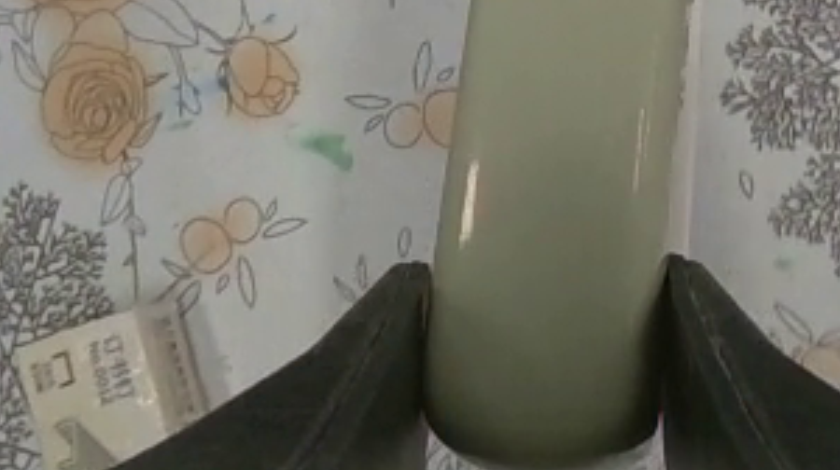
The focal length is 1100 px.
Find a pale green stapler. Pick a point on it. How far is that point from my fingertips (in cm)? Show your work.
Where the fingertips would meet: at (547, 285), depth ≈ 14.9 cm
Pale green stapler: at (564, 76), depth ≈ 13.7 cm
Ahead = object depth − fingertip depth = 13.7 − 14.9 = -1.2 cm
Right of the fingertips ≈ 0.2 cm
Down from the fingertips ≈ -2.7 cm
Total distance = √(ahead² + right² + down²) = √((-1.2)² + 0.2² + (-2.7)²) = 3.0 cm
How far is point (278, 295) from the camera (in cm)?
23.9
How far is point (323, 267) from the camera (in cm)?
23.9
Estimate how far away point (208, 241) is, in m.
0.24
